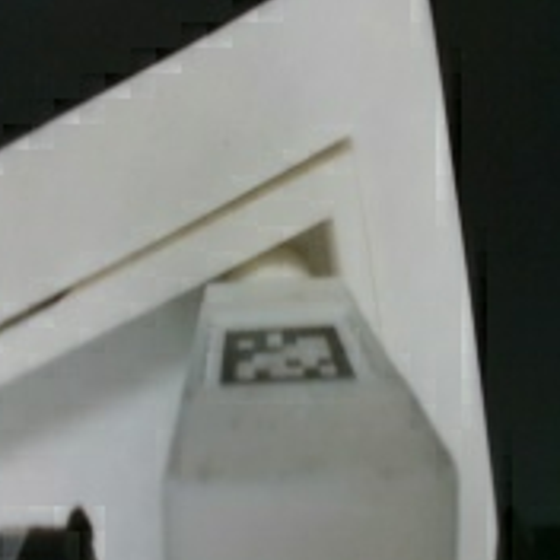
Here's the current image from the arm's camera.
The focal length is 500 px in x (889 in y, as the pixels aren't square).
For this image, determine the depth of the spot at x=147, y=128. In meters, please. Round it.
0.11 meters

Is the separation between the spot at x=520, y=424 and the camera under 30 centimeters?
Yes

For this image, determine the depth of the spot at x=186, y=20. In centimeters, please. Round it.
13 centimeters

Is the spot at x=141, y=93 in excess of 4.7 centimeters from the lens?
Yes

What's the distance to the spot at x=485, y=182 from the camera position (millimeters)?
143 millimeters

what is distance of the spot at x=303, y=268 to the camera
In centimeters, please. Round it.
12 centimeters

